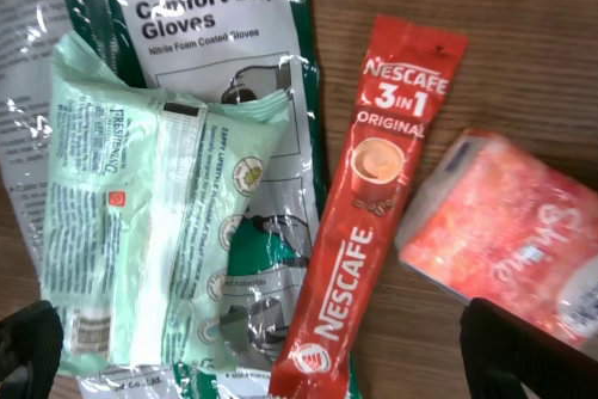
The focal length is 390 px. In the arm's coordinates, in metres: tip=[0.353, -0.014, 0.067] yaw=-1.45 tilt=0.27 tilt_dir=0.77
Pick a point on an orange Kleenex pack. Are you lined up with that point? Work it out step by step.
Orange Kleenex pack: pixel (521, 239)
Where the gripper would land: (289, 229)
Gap right in the picture ~ 0.080 m
Gap up in the picture ~ 0.007 m, ignoring height (the point only appears below the landing spot because of the viewpoint)
Picture right, in the arm's axes = (cos(yaw), sin(yaw)) = (cos(-1.45), sin(-1.45)) = (0.121, -0.993)
Picture up, in the arm's axes = (-sin(yaw), cos(yaw)) = (0.993, 0.121)
Move = gap right * picture right + gap up * picture up = 0.080 * (0.121, -0.993) + 0.007 * (0.993, 0.121) = (0.017, -0.079) m
Goal = tip + move = (0.353, -0.014) + (0.017, -0.079) = (0.370, -0.093) m
Distance to move = sqrt(0.017**2 + (-0.079)**2) = 0.081 m
Lined up (within 0.02 m)? 0.081 >= 0.02, so no
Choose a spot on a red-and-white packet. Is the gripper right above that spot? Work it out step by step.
Red-and-white packet: pixel (414, 54)
Where the gripper would land: (289, 229)
Gap right in the picture ~ 0.043 m
Gap up in the picture ~ 0.068 m
Picture right, in the arm's axes = (cos(yaw), sin(yaw)) = (cos(-1.45), sin(-1.45)) = (0.121, -0.993)
Picture up, in the arm's axes = (-sin(yaw), cos(yaw)) = (0.993, 0.121)
Move = gap right * picture right + gap up * picture up = 0.043 * (0.121, -0.993) + 0.068 * (0.993, 0.121) = (0.073, -0.034) m
Goal = tip + move = (0.353, -0.014) + (0.073, -0.034) = (0.426, -0.048) m
Distance to move = sqrt(0.073**2 + (-0.034)**2) = 0.081 m
Lined up (within 0.02 m)? 0.081 >= 0.02, so no
